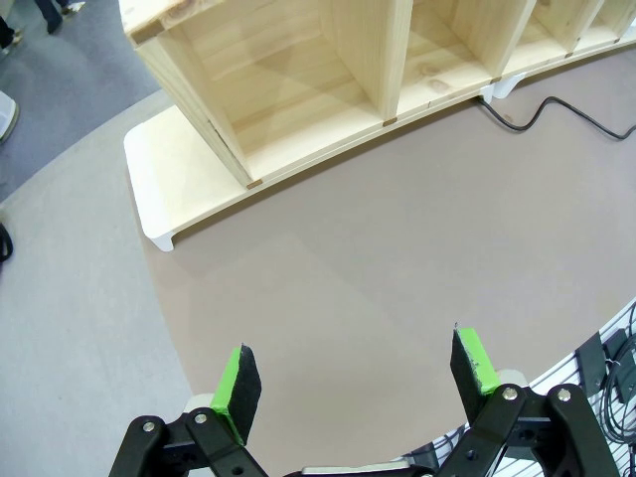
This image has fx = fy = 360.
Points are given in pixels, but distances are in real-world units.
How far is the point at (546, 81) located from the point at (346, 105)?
around 15.3 inches
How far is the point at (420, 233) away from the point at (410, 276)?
around 2.4 inches
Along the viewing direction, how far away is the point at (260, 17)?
around 15.8 inches
